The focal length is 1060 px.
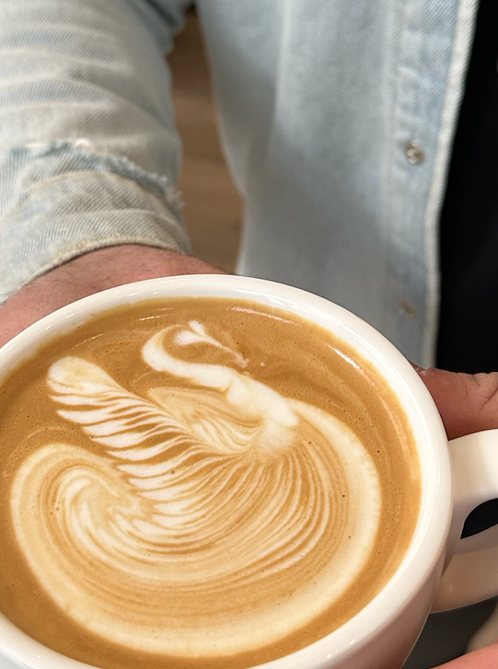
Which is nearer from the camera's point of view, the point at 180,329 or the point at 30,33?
the point at 180,329

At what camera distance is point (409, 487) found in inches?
20.9

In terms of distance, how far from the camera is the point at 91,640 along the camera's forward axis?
49cm

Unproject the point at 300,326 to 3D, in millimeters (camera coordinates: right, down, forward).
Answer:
(28, -5, 585)

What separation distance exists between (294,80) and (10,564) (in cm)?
48

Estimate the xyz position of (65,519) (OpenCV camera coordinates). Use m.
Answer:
(-0.09, 0.09, 0.53)

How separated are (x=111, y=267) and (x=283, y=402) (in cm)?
14

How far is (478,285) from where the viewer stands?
0.89 metres

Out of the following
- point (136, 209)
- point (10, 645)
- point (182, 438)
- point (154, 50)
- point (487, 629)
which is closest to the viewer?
point (10, 645)

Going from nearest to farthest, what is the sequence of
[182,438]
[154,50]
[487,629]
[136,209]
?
[182,438] → [136,209] → [154,50] → [487,629]

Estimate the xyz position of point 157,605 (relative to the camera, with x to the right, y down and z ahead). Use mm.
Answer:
(-41, 120, 497)

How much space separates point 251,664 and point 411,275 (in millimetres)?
470

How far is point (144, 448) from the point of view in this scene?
1.82ft

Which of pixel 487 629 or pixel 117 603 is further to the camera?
pixel 487 629

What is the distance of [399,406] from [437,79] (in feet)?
1.08

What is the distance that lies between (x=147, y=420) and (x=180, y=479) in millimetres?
39

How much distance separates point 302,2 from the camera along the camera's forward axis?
2.64 ft

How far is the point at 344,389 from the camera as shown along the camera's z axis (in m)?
0.56

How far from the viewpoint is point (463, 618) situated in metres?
1.05

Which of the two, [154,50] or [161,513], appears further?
[154,50]

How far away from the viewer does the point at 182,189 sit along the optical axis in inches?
96.3

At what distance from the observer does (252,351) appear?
22.9 inches

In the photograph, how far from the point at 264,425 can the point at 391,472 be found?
7 centimetres
